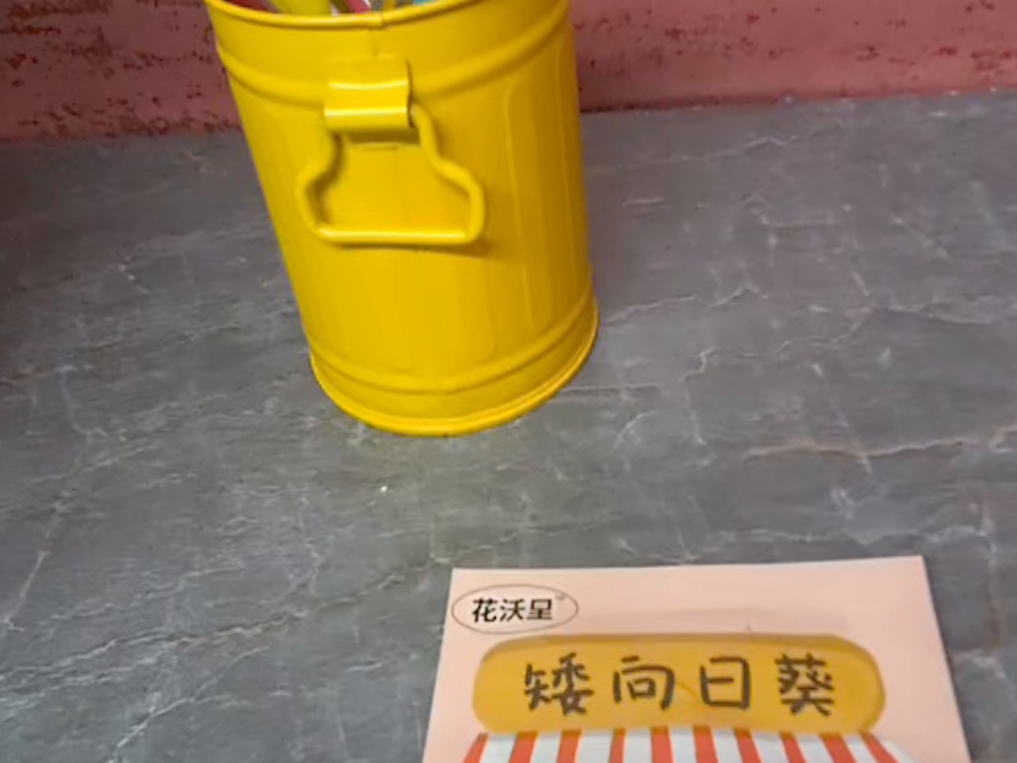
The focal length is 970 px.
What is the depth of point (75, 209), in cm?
39.2
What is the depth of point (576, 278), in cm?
27.9
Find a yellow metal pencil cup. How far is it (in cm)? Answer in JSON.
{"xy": [413, 116], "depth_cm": 21.1}
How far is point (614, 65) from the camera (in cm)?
42.9
